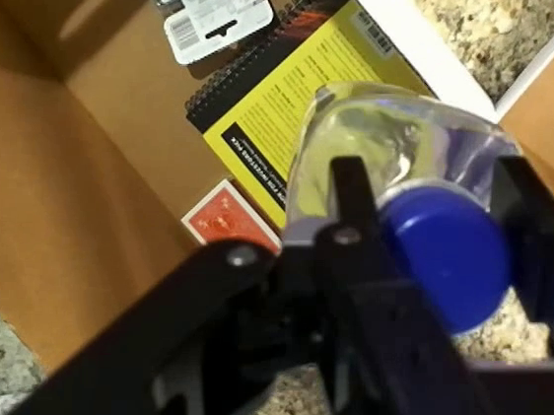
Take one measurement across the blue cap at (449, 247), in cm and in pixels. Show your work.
Physical size ≈ 3.1 cm
Edges: (406, 190), (496, 308)
Apparent size = √((496 − 406)² + (308 − 190)²) = 148 px
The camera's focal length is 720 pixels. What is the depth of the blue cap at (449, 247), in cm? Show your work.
Depth = focal length × physical size ÷ apparent size = 720 × 3.1 ÷ 148 = 15.1 cm
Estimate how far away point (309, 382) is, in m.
0.722
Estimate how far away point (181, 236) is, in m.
0.710
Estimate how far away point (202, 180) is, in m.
0.703
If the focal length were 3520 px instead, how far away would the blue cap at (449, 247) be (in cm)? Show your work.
Depth = focal length × physical size ÷ apparent size = 3520 × 3.1 ÷ 148 = 73.7 cm
